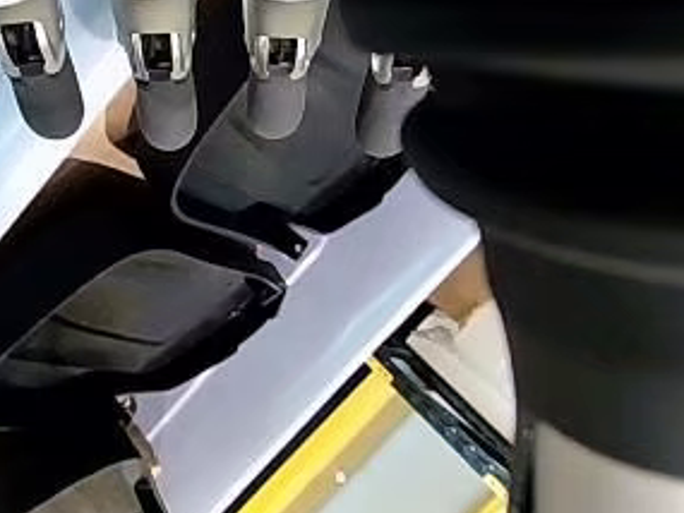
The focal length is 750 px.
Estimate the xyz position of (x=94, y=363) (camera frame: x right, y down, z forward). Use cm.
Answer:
(-16.0, 6.9, 46.5)

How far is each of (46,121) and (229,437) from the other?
47.1cm

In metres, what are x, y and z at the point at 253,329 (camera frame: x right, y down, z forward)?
(-0.068, 0.055, 0.566)

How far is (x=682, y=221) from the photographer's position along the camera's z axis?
54 mm

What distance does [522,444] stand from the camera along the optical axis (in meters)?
0.078

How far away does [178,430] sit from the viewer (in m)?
0.609

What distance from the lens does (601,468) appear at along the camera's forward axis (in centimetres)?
6.9

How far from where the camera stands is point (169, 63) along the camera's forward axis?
16.1 centimetres

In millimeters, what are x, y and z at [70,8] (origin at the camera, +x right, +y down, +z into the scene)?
(-76, -70, 204)

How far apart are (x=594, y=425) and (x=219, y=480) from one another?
0.567 meters

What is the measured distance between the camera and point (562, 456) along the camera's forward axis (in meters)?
0.072

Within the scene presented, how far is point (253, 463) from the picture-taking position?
0.595m

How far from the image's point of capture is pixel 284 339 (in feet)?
1.979

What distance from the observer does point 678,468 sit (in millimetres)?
65
